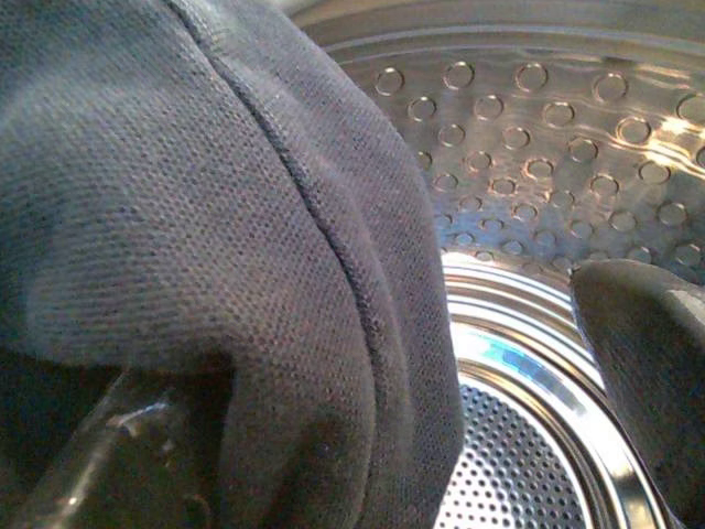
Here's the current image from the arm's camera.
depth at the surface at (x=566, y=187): 36.8 cm
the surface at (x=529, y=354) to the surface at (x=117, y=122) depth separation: 45.5 cm
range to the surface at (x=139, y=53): 6.1 cm
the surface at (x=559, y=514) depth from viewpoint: 45.8 cm
